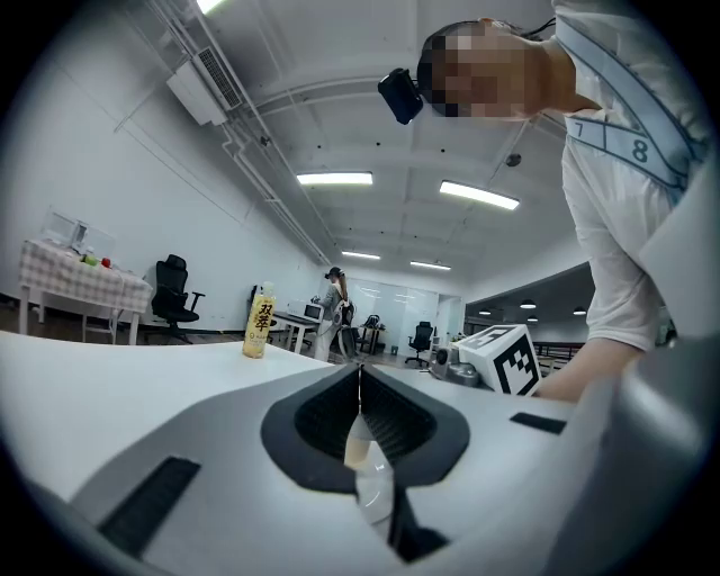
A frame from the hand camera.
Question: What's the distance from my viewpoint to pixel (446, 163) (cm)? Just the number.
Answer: 233.4

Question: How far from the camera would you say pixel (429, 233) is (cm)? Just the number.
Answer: 461.0

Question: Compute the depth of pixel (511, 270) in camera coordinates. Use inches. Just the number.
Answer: 126.8

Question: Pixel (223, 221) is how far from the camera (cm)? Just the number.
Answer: 237.4

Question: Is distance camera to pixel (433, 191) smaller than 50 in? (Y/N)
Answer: N

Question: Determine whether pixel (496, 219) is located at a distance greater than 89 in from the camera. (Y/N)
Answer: Y

